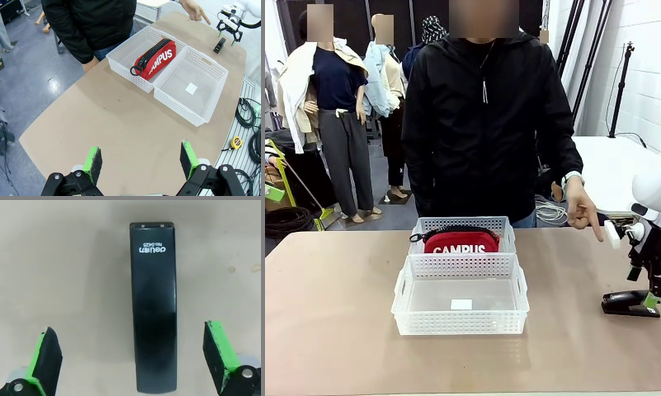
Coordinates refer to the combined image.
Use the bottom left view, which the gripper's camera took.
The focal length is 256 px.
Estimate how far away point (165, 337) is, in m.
0.16
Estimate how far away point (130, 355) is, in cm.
21.2
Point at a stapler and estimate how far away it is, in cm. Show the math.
Location: (154, 315)
Opposite edges: (132, 308), (176, 307)
Size in pixels = sqrt((176 - 132)^2 + (308 - 307)^2) = 44 px
True size: about 2.8 cm
Depth = focal length * true size / size in pixels = 256 * 2.8 / 44 = 16.3 cm
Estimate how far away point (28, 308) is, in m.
0.20
